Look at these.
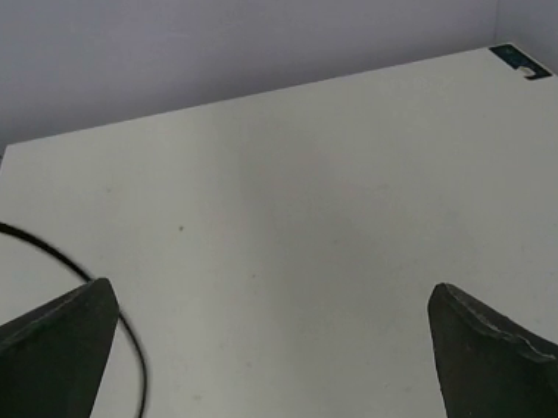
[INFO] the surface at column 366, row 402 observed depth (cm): 39
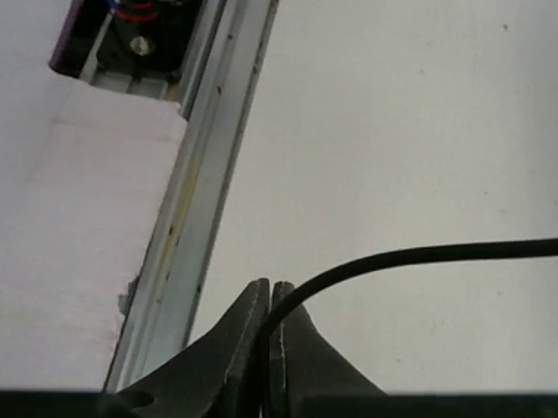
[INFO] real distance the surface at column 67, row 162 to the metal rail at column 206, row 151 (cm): 10
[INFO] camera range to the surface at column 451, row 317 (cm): 38
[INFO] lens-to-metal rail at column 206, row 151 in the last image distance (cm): 45
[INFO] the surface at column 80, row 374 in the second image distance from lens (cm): 35
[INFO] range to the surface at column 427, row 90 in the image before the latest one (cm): 74
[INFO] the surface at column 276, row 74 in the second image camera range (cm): 48
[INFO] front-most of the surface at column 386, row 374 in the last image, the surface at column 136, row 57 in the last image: surface at column 386, row 374 in the last image
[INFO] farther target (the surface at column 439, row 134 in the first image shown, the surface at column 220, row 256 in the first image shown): surface at column 439, row 134 in the first image shown
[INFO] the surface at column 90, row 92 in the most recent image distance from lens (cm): 46
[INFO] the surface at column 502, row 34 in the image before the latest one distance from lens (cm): 82
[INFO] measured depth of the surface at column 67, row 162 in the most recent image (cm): 43
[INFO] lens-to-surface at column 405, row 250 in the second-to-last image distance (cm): 51
